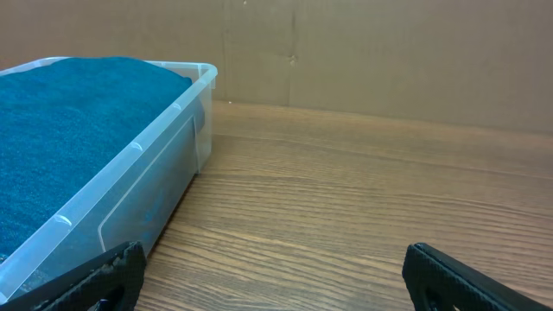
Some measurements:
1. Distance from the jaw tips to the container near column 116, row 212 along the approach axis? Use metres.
0.098 m.
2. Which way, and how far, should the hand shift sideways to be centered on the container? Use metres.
Left 0.118 m.
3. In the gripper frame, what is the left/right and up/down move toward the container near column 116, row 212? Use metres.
Left 0.118 m and down 0.055 m.
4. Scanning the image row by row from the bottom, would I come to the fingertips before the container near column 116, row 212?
Yes.
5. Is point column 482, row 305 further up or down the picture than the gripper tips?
Down.
